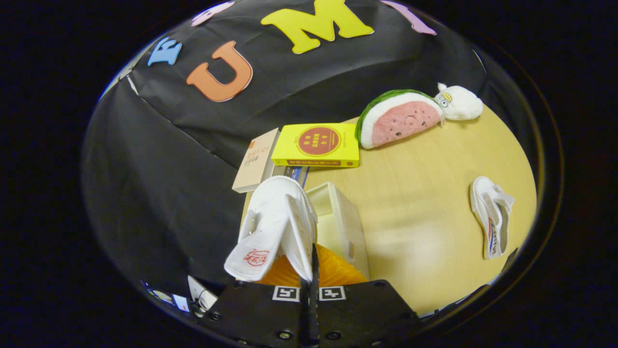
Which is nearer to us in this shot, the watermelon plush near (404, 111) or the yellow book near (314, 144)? watermelon plush
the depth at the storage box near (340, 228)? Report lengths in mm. 226
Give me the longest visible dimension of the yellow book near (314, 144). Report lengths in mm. 266
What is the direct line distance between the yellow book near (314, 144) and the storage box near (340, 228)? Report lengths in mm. 328
